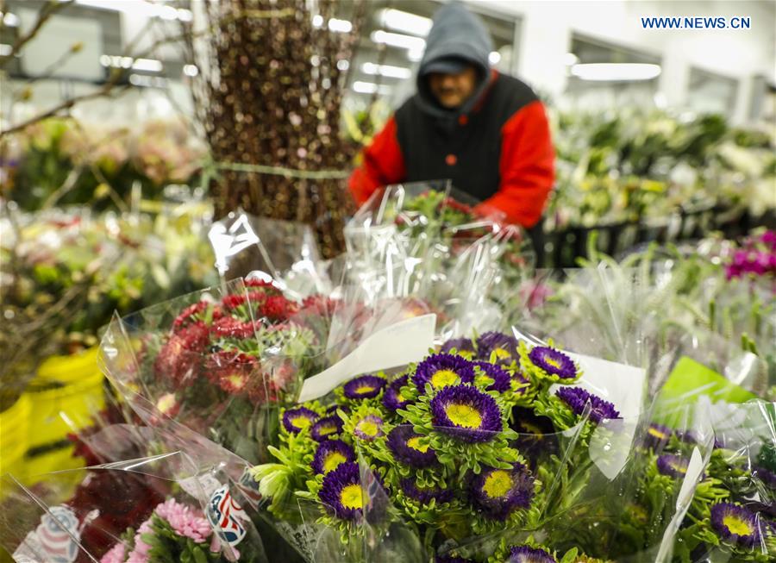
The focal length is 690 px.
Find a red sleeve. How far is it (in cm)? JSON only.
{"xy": [524, 166], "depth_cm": 197.2}
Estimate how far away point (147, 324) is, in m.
0.846
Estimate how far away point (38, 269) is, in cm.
159.9
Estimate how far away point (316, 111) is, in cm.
135.9
